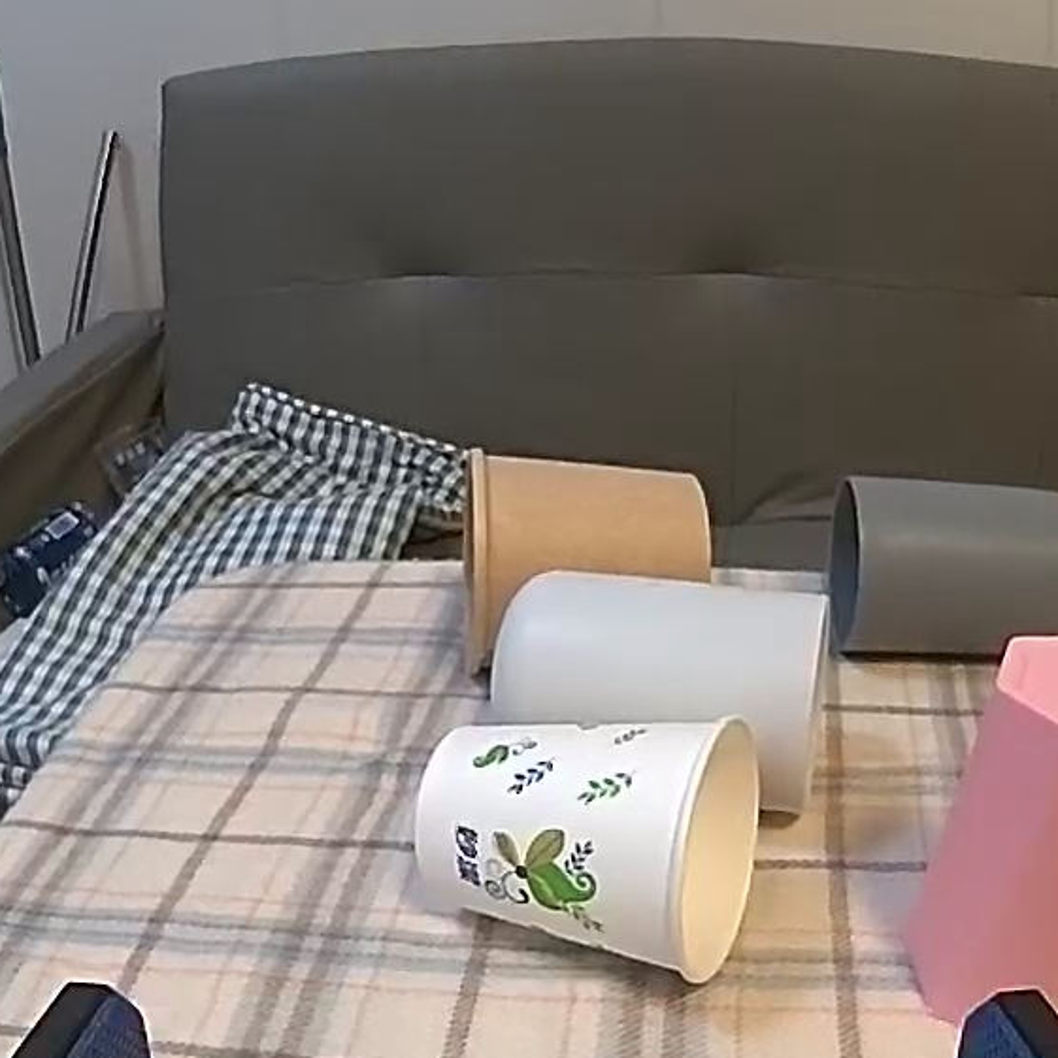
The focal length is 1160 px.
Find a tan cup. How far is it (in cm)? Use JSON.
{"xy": [589, 536], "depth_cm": 41.3}
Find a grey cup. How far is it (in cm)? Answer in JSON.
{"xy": [962, 564], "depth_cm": 42.5}
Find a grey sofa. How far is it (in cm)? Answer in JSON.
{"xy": [727, 285], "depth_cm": 101.3}
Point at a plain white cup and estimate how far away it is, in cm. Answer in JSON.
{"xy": [661, 681], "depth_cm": 34.8}
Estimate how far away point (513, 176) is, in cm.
101.4
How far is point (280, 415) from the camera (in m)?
1.09
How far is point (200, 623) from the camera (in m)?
0.50
